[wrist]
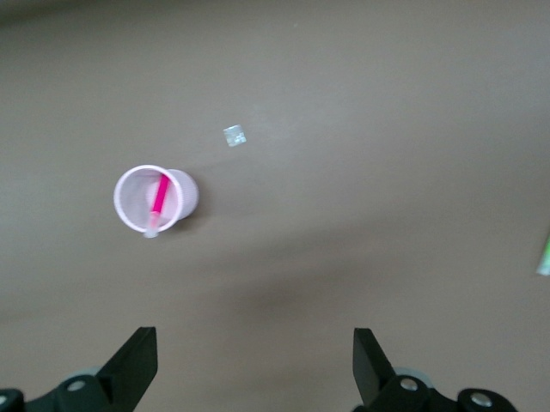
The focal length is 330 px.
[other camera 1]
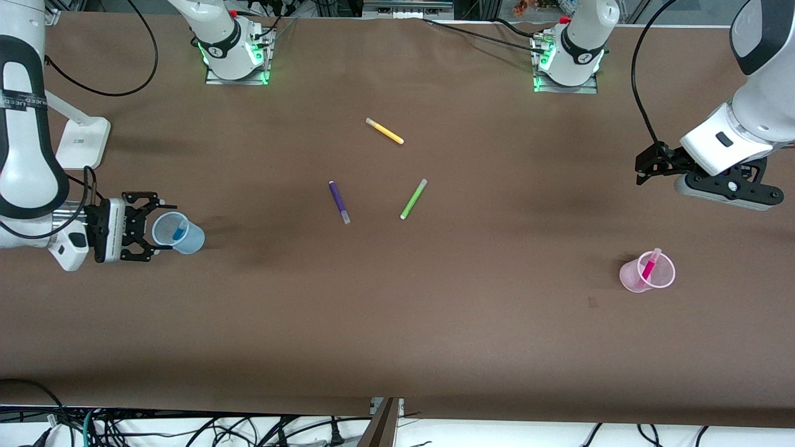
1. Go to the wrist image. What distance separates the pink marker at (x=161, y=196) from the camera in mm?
around 457 millimetres
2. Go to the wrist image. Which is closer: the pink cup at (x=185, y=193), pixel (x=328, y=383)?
the pink cup at (x=185, y=193)
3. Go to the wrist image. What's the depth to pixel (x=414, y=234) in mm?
around 533 millimetres
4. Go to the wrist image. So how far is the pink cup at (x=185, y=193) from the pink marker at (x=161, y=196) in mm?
around 32 millimetres
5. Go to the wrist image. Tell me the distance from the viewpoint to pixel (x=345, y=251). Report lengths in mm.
around 537 millimetres
